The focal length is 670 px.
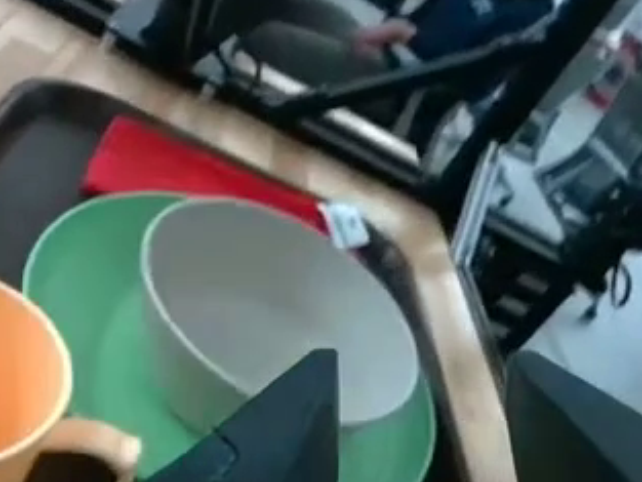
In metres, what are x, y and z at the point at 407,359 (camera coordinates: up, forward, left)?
(-0.071, 0.390, -0.052)

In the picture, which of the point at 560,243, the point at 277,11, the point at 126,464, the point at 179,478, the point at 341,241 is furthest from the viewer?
the point at 560,243

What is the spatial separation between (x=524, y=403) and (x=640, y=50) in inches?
141.11

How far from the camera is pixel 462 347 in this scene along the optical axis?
1.952 ft

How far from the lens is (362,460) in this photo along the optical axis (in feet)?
1.277

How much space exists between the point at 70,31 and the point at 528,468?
2.264 ft

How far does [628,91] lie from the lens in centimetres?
324.2

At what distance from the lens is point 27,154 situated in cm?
48.0

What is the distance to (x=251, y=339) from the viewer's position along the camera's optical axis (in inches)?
16.86

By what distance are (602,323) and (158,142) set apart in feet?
9.939

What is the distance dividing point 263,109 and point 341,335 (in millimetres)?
381

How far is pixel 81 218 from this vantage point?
399mm

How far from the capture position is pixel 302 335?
1.461ft

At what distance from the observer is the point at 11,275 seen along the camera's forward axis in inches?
15.15

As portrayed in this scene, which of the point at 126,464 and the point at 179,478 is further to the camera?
the point at 126,464

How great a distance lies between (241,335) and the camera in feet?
1.397

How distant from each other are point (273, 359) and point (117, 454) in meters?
0.193

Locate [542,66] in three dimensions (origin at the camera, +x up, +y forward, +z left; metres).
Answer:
(0.189, 0.712, -0.241)

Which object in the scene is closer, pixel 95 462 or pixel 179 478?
pixel 179 478

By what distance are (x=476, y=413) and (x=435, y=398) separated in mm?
76

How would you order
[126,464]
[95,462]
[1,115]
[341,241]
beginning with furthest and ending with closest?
[341,241] → [1,115] → [95,462] → [126,464]

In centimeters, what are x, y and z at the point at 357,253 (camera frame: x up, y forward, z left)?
(-1.2, 61.5, -3.5)
